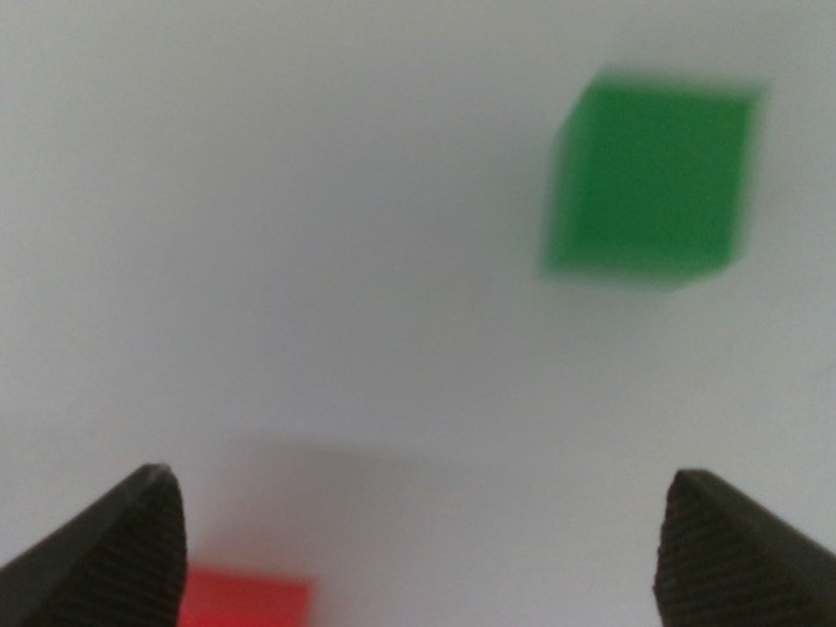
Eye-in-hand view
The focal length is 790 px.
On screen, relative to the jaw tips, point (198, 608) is lower.
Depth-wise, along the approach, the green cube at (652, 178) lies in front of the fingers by 133 mm.
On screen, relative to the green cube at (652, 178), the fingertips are lower.
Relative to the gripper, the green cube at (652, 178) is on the right.
